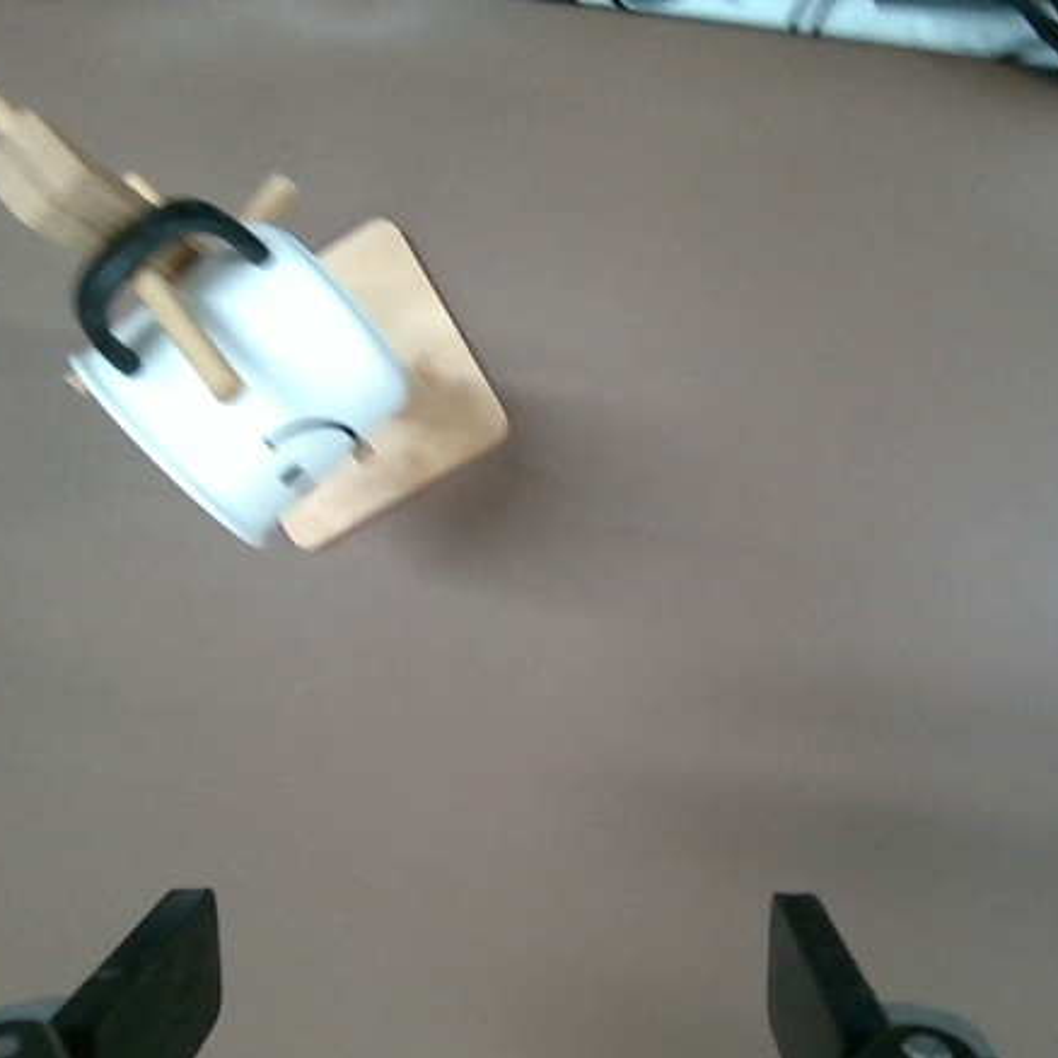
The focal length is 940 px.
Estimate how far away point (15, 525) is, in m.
0.63
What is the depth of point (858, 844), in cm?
59.9
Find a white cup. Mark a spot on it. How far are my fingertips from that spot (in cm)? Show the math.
Where the fingertips would meet: pixel (494, 943), depth ≈ 16.4 cm
White cup: pixel (322, 380), depth ≈ 32.9 cm
Forward = object depth − fingertip depth = 32.9 − 16.4 = 16.5 cm
Right of the fingertips ≈ -7.1 cm
Down from the fingertips ≈ -13.6 cm
Distance = √(forward² + right² + down²) = √(16.5² + (-7.1)² + (-13.6)²) = 22.5 cm
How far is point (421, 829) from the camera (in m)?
0.62
